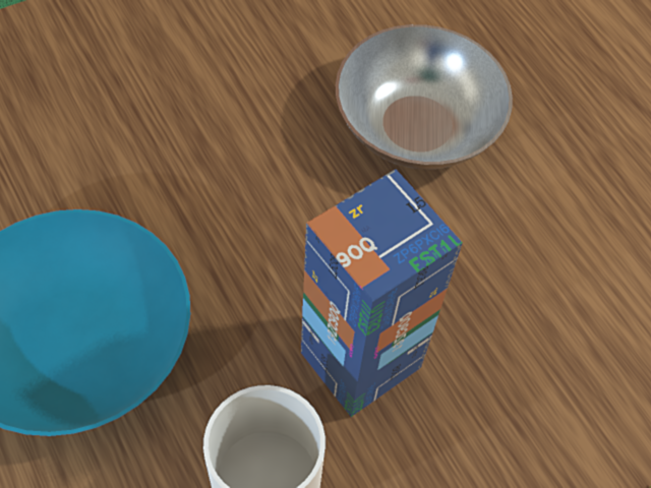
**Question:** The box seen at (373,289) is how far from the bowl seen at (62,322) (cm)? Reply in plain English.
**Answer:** Measured in 3D, the distance from the bowl seen at (62,322) to the box seen at (373,289) is 31.1 centimeters.

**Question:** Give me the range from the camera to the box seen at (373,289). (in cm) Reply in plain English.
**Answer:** Along the camera's viewing axis, the box seen at (373,289) is 55.7 centimeters out.

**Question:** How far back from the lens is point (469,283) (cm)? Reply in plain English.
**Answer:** The camera sees point (469,283) at a depth of 79.2 centimeters.

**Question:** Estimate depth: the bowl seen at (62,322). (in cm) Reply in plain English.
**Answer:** The depth of the bowl seen at (62,322) is 75.5 centimeters.

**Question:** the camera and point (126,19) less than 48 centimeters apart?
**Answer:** No.

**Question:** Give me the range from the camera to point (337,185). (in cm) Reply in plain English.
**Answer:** Point (337,185) sits 83.6 centimeters from the camera.

